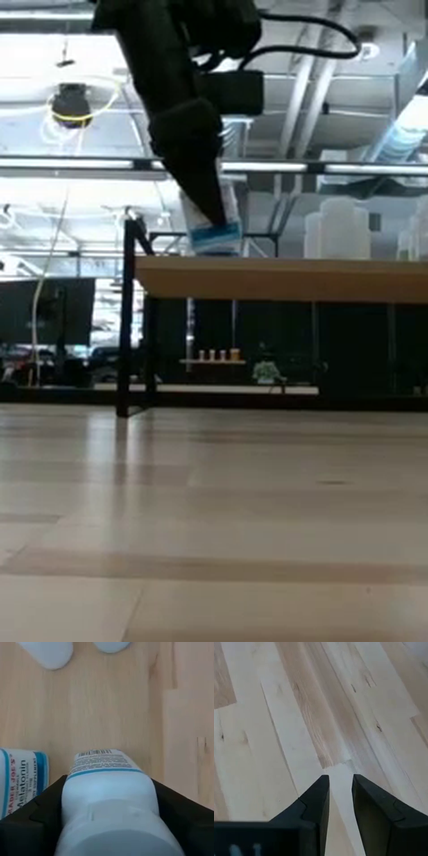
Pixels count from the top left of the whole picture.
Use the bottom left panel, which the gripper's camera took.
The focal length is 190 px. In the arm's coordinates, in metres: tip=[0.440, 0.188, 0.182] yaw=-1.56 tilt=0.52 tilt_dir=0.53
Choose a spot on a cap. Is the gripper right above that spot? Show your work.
Cap: pixel (119, 835)
Going straight down, the gripper lands at: (103, 784)
Offset right in the image ≈ 0.015 m
Offset up in the image ≈ -0.011 m
Image right, in the arm's axes = (cos(yaw), sin(yaw)) = (cos(-1.56), sin(-1.56)) = (0.011, -1.000)
Image up, in the arm's axes = (-sin(yaw), cos(yaw)) = (1.000, 0.011)
Move = offset right × image right + offset up × image up = 0.015 × (0.011, -1.000) + (-0.011) × (1.000, 0.011) = (-0.011, -0.015) m
Target = tip + move = (0.440, 0.188) + (-0.011, -0.015) = (0.429, 0.173) m
Length of the move = √((-0.011)² + (-0.015)²) = 0.019 m
Lined up (within 0.02 m)? 0.019 < 0.02, so yes
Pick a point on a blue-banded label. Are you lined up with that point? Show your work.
Blue-banded label: pixel (101, 762)
Going straight down, the gripper lands at: (103, 784)
Offset right in the image ≈ 0.003 m
Offset up in the image ≈ 0.011 m
Image right, in the arm's axes = (cos(yaw), sin(yaw)) = (cos(-1.56), sin(-1.56)) = (0.011, -1.000)
Image up, in the arm's axes = (-sin(yaw), cos(yaw)) = (1.000, 0.011)
Move = offset right × image right + offset up × image up = 0.003 × (0.011, -1.000) + 0.011 × (1.000, 0.011) = (0.011, -0.003) m
Target = tip + move = (0.440, 0.188) + (0.011, -0.003) = (0.451, 0.185) m
Length of the move = √(0.011² + (-0.003)²) = 0.011 m
Lined up (within 0.02 m)? 0.011 < 0.02, so yes
